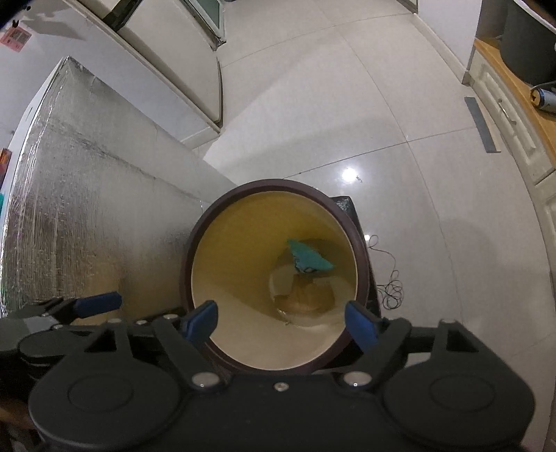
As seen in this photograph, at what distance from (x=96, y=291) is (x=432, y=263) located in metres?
0.807

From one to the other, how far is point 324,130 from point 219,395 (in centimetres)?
94.5

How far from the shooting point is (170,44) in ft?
2.228

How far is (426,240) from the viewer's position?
0.704m

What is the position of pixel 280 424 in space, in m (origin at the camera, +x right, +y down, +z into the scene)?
(-0.001, 0.036, 0.042)

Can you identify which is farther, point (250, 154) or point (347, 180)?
point (250, 154)

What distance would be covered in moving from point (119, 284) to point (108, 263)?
3.2 centimetres

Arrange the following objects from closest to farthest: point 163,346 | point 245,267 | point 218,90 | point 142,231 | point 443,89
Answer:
point 163,346
point 142,231
point 245,267
point 443,89
point 218,90

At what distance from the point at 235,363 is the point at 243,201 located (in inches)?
8.44

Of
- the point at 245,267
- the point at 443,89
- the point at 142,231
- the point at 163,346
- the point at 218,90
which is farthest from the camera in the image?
the point at 218,90

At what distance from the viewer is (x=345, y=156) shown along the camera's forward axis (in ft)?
2.729

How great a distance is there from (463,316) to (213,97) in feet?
4.101

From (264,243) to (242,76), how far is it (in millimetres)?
1010

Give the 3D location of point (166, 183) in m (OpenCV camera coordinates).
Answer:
(-0.221, -0.107, 0.445)

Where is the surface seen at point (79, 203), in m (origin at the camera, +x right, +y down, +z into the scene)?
(-0.267, -0.048, 0.257)

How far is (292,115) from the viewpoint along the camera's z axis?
0.927 meters

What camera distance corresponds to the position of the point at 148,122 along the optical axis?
43.2 cm

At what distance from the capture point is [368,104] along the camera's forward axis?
83.3cm

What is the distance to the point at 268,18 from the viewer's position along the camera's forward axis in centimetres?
111.4

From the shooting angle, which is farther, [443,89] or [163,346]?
[443,89]

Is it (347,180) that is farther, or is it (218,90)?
(218,90)

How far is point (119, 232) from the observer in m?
0.320

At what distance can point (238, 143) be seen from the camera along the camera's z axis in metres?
0.985
